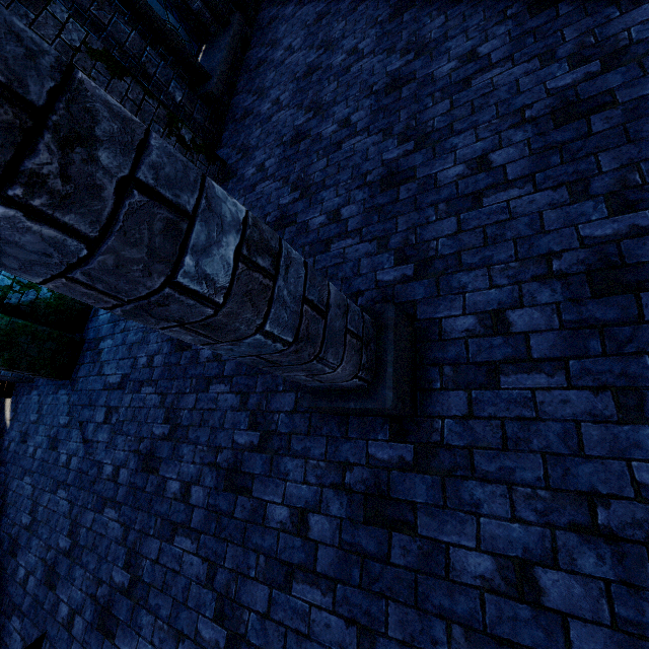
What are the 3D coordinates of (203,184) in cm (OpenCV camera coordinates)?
(-42, -49, 113)

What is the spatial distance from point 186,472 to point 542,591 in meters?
3.18

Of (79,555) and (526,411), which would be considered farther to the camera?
(79,555)

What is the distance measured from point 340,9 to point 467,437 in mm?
6957

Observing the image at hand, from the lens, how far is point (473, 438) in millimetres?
2111

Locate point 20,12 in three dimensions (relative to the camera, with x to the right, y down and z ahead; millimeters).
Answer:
(-3267, -3354, 3490)

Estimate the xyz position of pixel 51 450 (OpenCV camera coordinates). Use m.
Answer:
(-4.60, 2.13, 5.46)

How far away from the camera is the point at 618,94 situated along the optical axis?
2.40m

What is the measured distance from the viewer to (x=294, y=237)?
391 cm

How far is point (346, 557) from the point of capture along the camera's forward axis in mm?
2277

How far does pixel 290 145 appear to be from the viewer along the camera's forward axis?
476cm

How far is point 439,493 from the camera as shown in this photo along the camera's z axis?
210 cm

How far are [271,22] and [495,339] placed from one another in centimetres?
865

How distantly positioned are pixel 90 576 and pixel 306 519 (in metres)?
3.12

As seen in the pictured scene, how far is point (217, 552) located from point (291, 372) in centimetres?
217

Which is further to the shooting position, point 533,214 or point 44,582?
point 44,582

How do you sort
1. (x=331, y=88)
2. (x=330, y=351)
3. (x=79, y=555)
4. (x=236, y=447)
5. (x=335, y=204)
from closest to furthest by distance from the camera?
(x=330, y=351), (x=236, y=447), (x=335, y=204), (x=79, y=555), (x=331, y=88)

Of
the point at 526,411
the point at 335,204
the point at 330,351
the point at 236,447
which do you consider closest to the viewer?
the point at 330,351

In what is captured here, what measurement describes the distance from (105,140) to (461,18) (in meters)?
4.61

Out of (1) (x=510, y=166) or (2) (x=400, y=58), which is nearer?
(1) (x=510, y=166)

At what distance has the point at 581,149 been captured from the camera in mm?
2402

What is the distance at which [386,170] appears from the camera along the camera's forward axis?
3455 mm

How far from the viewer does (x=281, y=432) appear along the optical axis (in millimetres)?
2975
